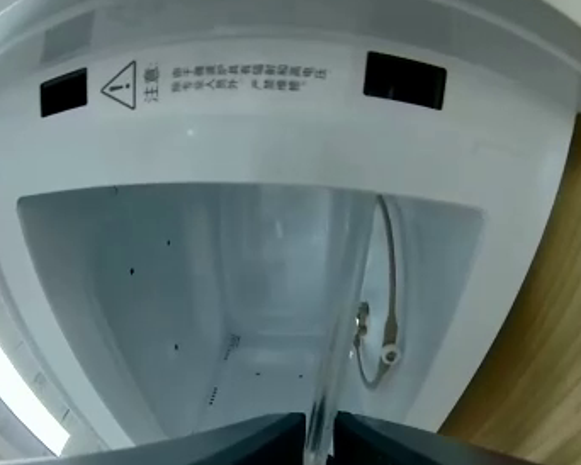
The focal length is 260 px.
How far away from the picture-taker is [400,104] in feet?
0.209

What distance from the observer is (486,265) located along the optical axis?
0.246ft

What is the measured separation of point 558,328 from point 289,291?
33.7cm

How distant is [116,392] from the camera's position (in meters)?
0.127

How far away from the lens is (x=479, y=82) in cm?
5.9

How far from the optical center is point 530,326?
8.2 centimetres

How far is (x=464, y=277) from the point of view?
7.9cm

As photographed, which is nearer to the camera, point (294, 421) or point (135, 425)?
point (294, 421)

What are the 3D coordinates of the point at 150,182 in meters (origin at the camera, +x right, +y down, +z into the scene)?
(-0.041, -0.016, 0.074)

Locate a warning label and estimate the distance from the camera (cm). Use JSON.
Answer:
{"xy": [247, 78], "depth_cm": 6.5}

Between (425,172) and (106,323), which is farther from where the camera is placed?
(106,323)

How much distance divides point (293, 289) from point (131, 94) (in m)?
0.342

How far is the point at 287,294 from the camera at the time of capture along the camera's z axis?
0.382m

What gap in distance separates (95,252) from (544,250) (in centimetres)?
22.8

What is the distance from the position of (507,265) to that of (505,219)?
18 millimetres

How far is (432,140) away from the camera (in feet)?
0.215

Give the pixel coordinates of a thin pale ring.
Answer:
(391, 355)

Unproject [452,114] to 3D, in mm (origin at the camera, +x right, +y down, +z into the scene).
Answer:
(43, -35, 63)
